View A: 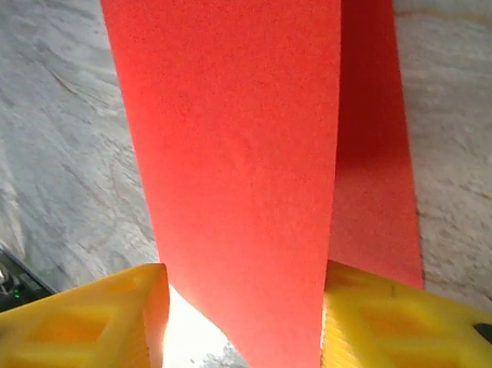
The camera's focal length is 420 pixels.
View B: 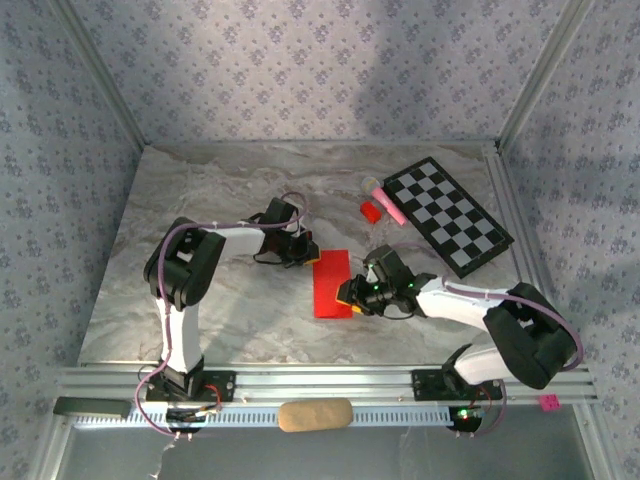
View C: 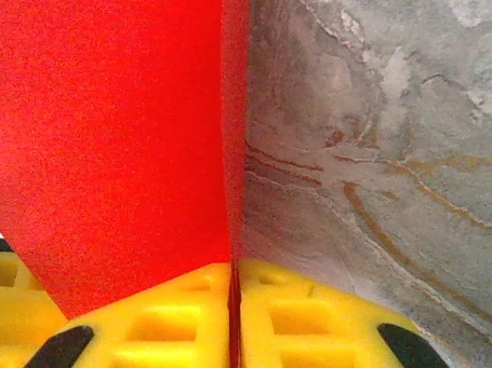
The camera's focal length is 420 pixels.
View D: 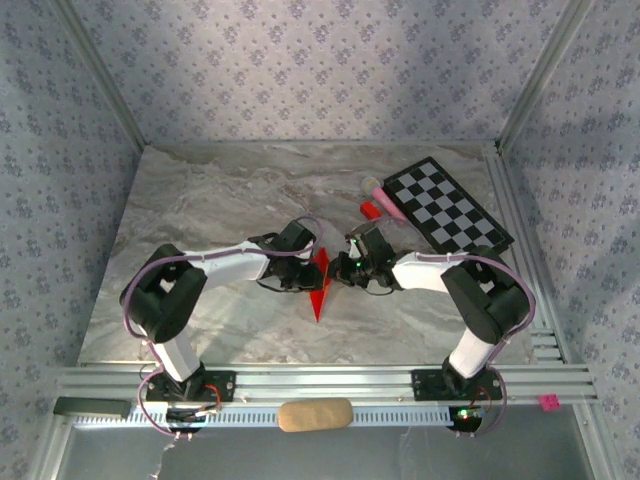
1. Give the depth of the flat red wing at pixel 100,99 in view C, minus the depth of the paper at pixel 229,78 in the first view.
-1.3 in
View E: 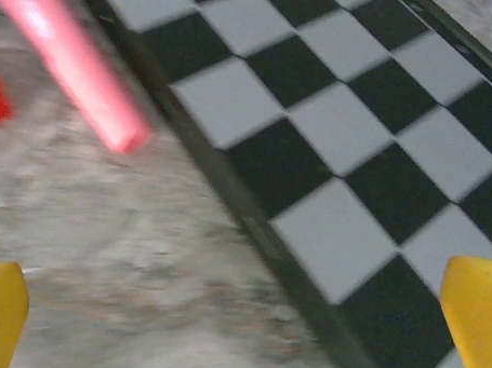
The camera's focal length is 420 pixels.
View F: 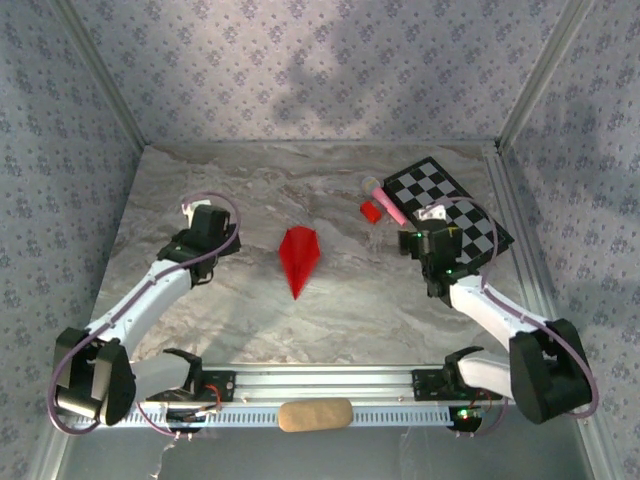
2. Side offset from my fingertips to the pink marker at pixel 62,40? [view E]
left: 3.5 in
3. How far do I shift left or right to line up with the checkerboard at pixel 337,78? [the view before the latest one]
right: 2.2 in
